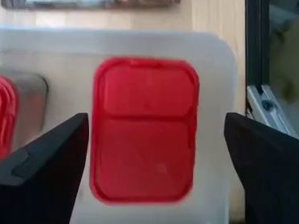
Distance from the claw tips to the red square box at <144, 127> is estimated at 0.5 centimeters.
